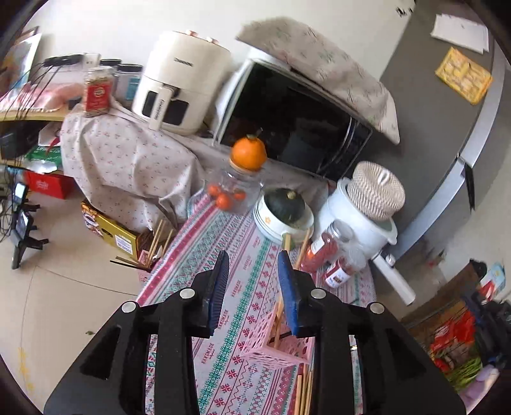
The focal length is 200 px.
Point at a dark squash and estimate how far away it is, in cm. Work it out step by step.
Position in the image: (286, 203)
Endpoints: (272, 190), (300, 218)
Size in the image = √((300 - 272)² + (218 - 190)²) = 40 px
Physical size ≈ 10.0 cm
Depth = focal length × physical size / size in the image = 200 × 10.0 / 40 = 50.0 cm
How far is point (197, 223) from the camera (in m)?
0.432
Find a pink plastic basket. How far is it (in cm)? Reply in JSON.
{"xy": [293, 350], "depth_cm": 25.4}
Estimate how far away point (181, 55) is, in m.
0.355
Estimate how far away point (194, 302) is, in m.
0.068
